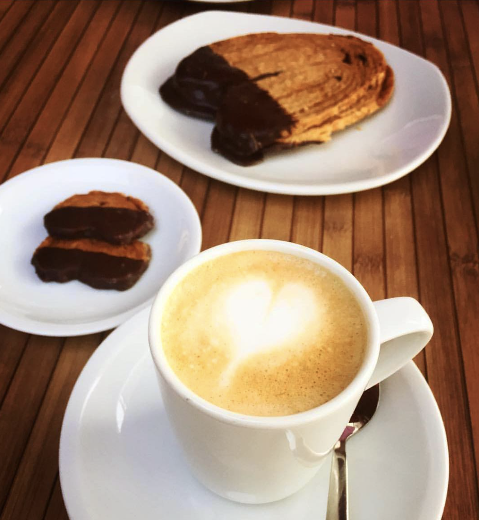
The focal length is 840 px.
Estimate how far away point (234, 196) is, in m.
0.451
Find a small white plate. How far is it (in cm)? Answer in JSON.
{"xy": [303, 164], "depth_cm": 46.3}
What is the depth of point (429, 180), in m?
0.462
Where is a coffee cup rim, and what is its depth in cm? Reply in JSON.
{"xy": [262, 419], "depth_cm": 28.3}
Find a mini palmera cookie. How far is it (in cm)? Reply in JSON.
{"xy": [91, 262], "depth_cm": 40.1}
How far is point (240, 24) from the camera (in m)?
0.552
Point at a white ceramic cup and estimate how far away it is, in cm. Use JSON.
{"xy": [290, 436], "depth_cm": 28.9}
